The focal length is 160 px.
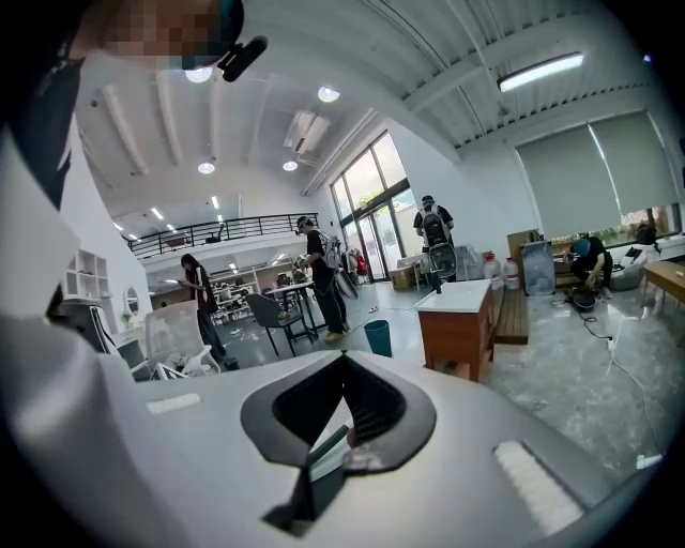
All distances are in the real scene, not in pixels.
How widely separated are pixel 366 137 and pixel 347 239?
12.034ft

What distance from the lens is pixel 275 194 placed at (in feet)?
20.62

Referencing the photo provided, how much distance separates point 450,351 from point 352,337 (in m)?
1.18

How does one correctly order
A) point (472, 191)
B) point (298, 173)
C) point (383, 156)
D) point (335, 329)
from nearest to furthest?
point (335, 329), point (472, 191), point (383, 156), point (298, 173)

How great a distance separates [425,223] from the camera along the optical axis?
199.0 cm

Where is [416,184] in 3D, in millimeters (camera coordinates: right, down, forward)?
(1603, -1963, 3272)

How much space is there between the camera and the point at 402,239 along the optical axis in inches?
172.43

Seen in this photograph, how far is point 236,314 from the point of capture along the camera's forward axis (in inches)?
206.09

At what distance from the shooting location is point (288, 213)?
6572mm

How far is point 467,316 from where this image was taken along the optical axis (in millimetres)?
733

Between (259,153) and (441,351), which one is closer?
(441,351)

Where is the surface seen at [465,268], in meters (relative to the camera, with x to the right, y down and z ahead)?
(2.001, -0.039, 2.378)

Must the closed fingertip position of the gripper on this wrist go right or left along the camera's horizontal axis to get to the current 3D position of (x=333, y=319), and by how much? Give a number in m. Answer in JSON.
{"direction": "left", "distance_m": 0.151}

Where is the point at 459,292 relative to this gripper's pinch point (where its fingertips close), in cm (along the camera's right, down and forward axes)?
(79.0, 10.2, 87.6)

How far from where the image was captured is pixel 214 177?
195.30 inches

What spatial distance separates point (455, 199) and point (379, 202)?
7.746 ft

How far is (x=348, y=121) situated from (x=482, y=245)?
4.92 metres

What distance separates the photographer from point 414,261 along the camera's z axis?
313.0 cm

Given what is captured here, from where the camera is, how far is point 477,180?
227.7cm

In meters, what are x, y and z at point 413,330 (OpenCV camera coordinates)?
(0.741, 0.663, 1.654)

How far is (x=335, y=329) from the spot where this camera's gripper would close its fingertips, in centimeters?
189.8

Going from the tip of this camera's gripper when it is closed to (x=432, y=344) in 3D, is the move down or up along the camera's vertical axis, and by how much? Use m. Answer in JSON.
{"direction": "down", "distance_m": 0.430}

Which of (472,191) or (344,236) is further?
(344,236)

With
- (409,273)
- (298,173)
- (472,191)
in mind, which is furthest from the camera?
(298,173)

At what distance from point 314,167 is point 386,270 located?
16.624ft

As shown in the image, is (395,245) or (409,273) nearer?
(409,273)

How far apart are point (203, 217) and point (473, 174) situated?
9.52 meters
